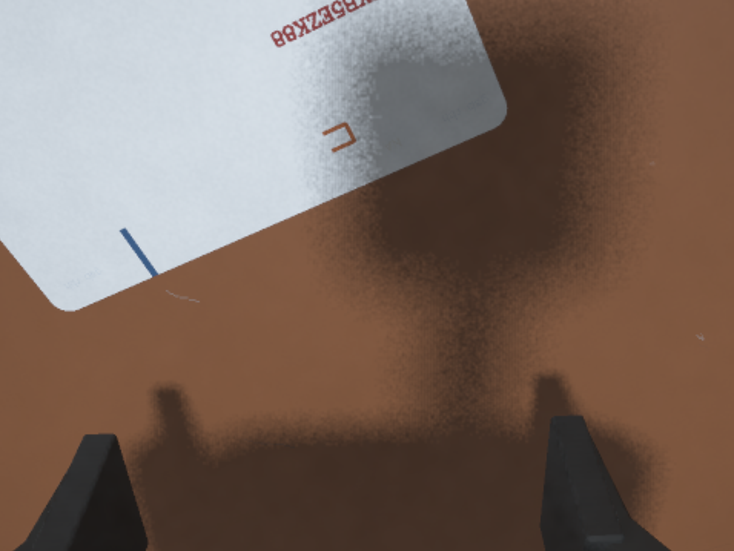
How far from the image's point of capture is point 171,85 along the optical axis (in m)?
0.118

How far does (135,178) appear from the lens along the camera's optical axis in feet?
0.414

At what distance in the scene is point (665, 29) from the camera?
0.112 m

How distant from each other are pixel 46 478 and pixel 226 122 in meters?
0.089

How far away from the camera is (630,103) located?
0.387 ft

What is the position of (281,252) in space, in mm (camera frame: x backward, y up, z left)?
(-133, 4, 15)

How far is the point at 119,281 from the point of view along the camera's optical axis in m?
0.136

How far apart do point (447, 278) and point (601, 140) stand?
3.5cm

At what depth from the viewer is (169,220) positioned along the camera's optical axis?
130 mm

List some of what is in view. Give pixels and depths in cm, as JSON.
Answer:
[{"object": "card", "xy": [186, 82], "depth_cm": 11.8}]

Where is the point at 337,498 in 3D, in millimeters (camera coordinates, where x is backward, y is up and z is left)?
(-161, -47, 6)

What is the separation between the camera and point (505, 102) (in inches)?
4.67

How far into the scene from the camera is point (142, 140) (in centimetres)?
12.3
